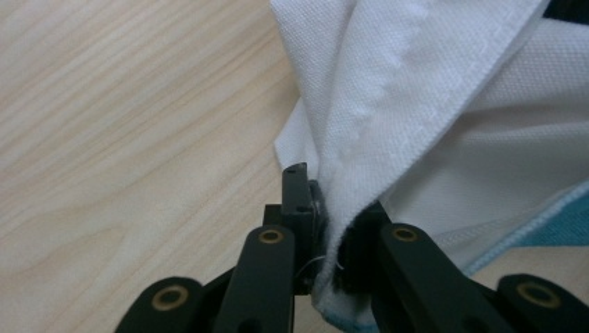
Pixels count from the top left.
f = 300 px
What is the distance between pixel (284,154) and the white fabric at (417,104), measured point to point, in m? approximately 0.065 m
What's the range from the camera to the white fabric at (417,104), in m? approximately 0.069 m
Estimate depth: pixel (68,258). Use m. approximately 0.122 m
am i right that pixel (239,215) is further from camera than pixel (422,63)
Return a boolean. true
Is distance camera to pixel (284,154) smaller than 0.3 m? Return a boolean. true
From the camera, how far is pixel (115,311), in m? approximately 0.117 m
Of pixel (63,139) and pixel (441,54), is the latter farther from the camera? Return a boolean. false
